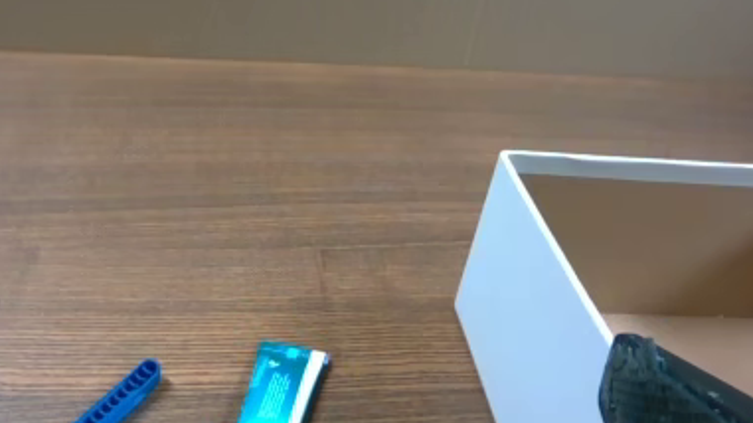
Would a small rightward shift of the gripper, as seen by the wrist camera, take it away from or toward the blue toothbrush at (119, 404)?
Away from
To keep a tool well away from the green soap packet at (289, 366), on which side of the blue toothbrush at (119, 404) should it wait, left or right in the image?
Left
